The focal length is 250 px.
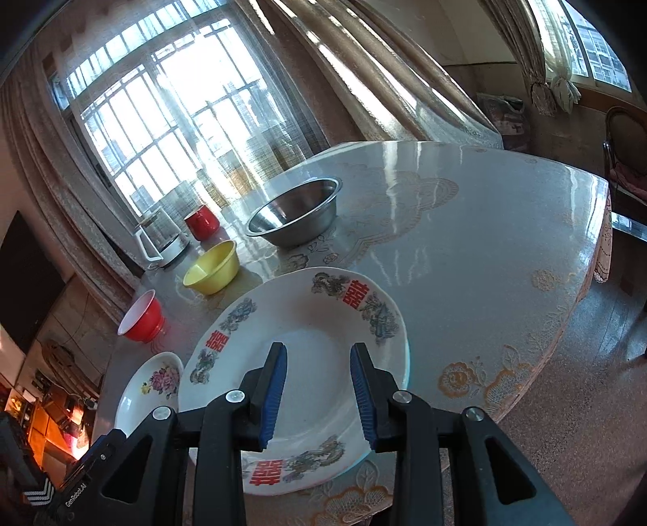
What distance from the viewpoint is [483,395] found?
0.124m

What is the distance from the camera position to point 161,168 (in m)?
1.150

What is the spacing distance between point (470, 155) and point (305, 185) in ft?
1.108

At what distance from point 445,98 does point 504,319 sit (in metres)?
1.399

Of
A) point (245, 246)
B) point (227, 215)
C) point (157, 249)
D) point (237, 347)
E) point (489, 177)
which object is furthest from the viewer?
point (227, 215)

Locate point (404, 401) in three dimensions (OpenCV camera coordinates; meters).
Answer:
(0.029, 0.039, 0.072)

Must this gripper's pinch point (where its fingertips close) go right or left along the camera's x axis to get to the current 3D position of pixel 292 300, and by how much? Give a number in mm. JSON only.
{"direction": "left", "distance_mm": 25}

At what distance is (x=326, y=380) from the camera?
0.581ft

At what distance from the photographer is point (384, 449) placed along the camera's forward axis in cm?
6.3

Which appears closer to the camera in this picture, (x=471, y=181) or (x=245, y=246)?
(x=471, y=181)

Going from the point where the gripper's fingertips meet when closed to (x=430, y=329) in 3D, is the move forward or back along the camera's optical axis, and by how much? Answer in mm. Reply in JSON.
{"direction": "forward", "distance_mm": 52}

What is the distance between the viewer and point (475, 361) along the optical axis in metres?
0.144

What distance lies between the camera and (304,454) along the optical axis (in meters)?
0.119

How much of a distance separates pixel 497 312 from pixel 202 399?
0.256 metres

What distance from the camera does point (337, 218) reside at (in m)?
0.389

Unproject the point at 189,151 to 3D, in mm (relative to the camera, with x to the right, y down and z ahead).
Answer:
(-683, -693, 1061)

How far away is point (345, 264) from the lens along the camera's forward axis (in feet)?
0.957

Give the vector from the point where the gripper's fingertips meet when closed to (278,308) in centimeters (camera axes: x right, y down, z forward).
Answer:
(-4.0, -1.1, 10.9)

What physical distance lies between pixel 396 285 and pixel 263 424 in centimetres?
19.3

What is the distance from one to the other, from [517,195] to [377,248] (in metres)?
0.222

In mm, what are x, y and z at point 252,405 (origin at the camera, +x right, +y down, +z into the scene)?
(-21, 40, 72)

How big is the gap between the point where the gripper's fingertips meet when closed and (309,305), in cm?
9.8

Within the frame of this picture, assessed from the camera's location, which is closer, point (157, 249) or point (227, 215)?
point (157, 249)

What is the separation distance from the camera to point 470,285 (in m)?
0.191

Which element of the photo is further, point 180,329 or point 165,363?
point 180,329

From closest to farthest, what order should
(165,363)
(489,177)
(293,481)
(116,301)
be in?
1. (293,481)
2. (165,363)
3. (489,177)
4. (116,301)

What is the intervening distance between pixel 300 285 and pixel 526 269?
22.0 centimetres
